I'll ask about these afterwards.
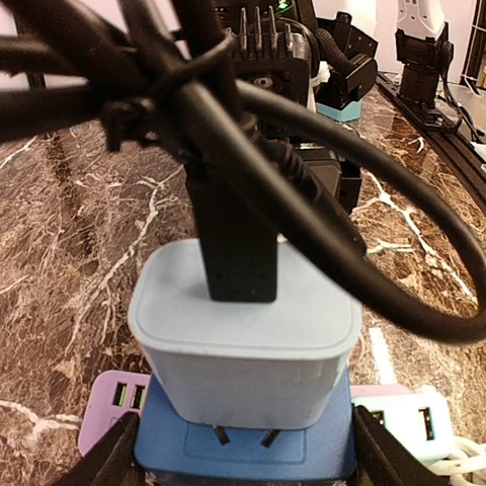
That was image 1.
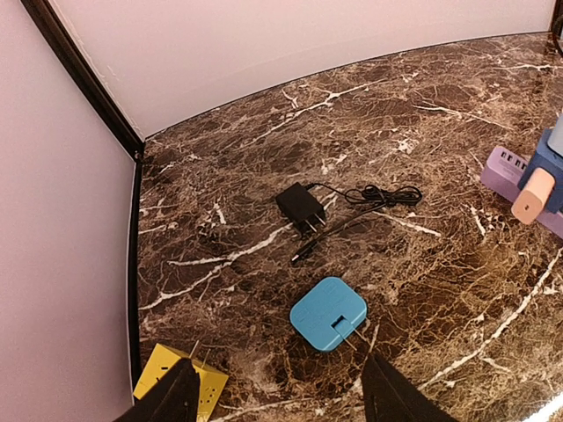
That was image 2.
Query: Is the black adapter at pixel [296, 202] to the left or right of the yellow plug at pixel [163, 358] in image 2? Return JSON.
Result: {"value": "right"}
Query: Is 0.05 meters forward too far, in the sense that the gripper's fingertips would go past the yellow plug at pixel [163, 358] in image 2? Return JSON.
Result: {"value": false}
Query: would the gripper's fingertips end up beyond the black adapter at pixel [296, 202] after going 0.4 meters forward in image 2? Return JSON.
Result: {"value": true}
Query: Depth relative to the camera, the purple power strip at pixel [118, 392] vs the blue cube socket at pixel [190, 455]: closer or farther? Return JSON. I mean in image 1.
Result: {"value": "farther"}
